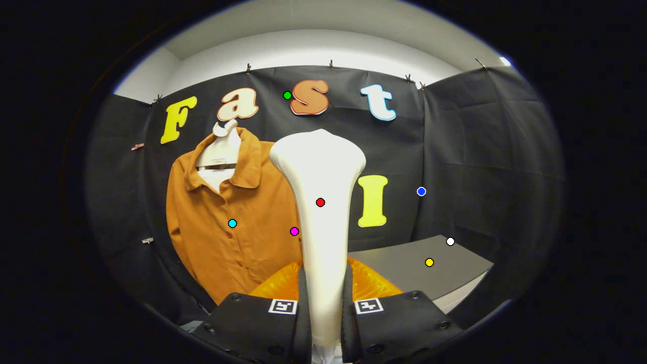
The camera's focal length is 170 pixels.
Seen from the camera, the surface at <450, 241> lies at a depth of 453mm.
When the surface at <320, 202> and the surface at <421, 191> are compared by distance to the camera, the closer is the surface at <320, 202>.
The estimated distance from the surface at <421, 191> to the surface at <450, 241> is 512mm.
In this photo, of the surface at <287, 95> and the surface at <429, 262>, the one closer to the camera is the surface at <429, 262>.
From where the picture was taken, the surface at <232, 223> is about 340mm away.
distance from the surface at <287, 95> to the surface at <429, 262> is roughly 1002mm
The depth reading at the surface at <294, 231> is 358mm.
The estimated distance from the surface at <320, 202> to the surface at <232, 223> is 327mm.
